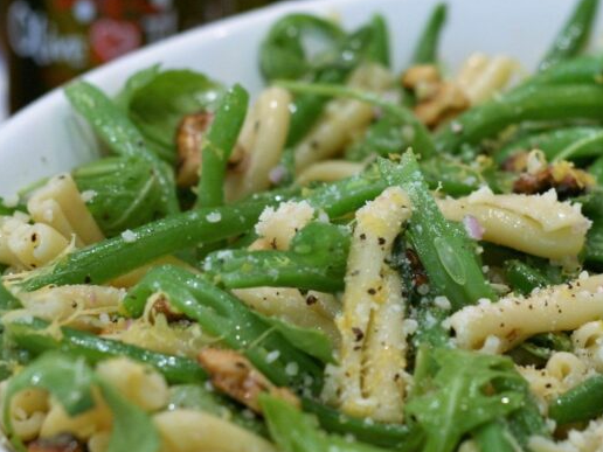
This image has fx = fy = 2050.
As the crow flies, pixel column 325, row 284 to the walnut piece @ column 241, row 379 is 1.7 inches.
The depth of the walnut piece @ column 241, row 379 is 16.9 inches.
From the viewpoint of this photo, the green bean @ column 195, row 233 is 19.5 inches away.
From where the picture was taken, pixel column 184, row 356 is about 17.4 inches away.
A straight line from the green bean @ column 195, row 233 to pixel column 444, row 356 would be 3.4 inches long.
From the viewpoint of this photo, pixel column 444, row 356 is 17.2 inches away.
The direct distance between pixel column 382, row 293 and pixel column 184, row 356 works out to 1.8 inches.
Looking through the camera, pixel column 325, row 284 is about 18.2 inches away.
